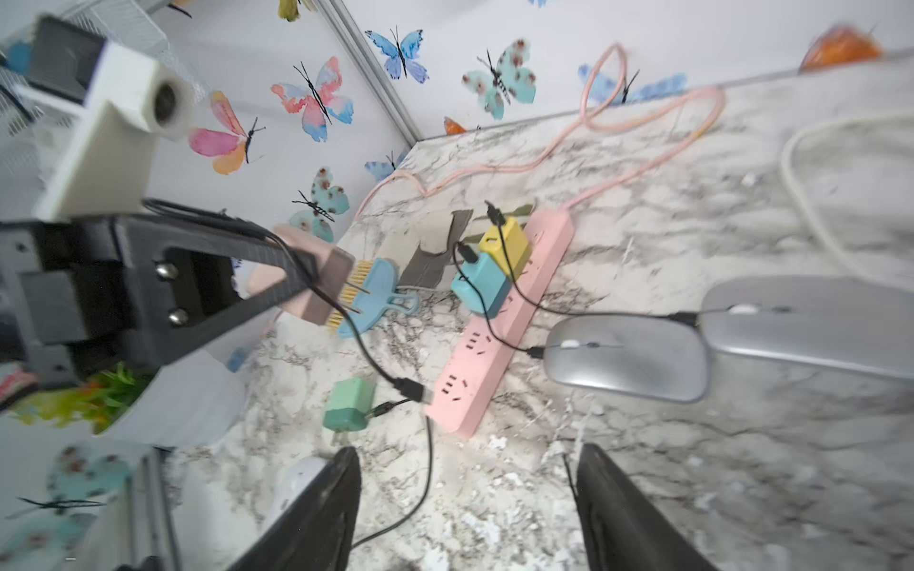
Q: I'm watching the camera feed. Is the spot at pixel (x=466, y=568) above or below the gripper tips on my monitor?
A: below
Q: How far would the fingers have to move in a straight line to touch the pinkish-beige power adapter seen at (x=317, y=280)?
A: 111 mm
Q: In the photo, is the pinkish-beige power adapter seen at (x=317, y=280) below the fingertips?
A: no
